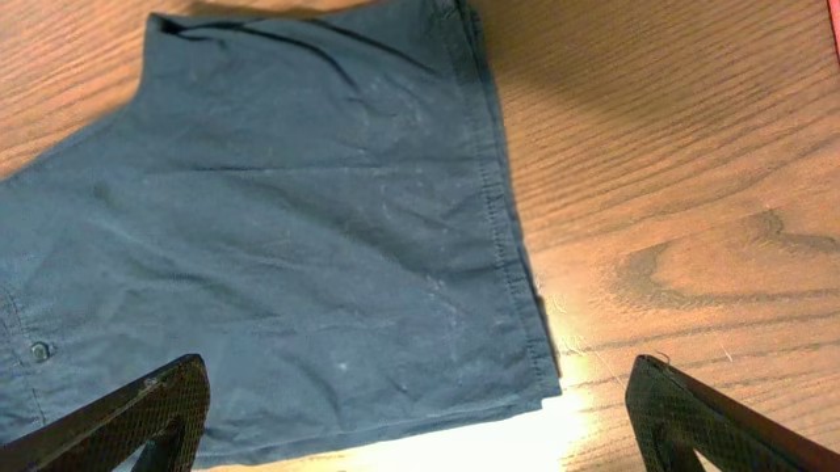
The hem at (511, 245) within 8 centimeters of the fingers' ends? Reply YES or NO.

NO

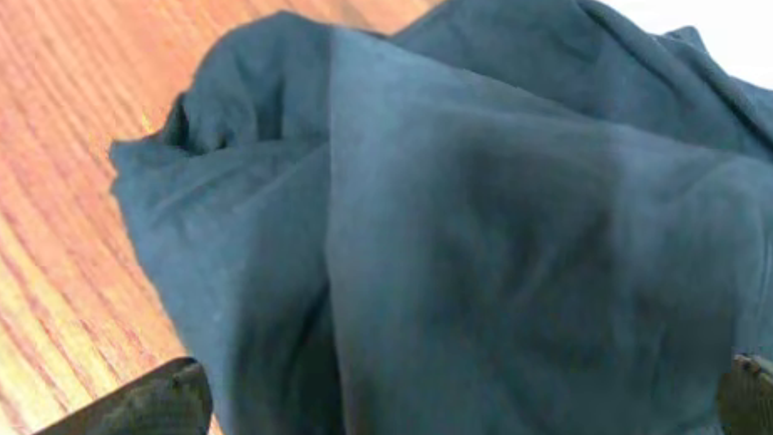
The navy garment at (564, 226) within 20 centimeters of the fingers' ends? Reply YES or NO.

YES

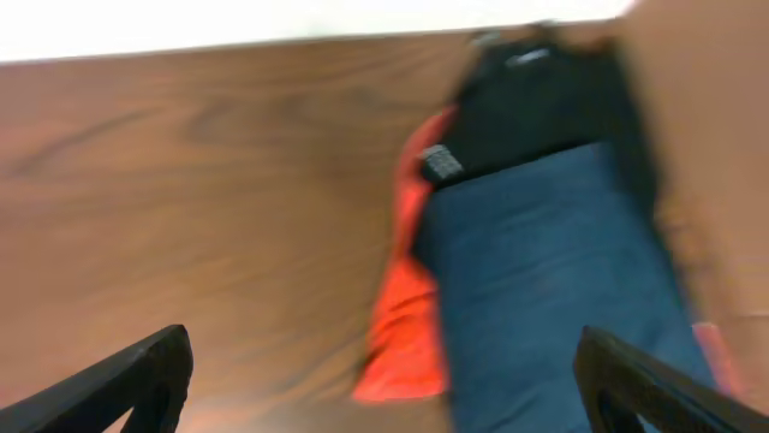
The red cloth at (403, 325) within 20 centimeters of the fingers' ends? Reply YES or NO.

NO

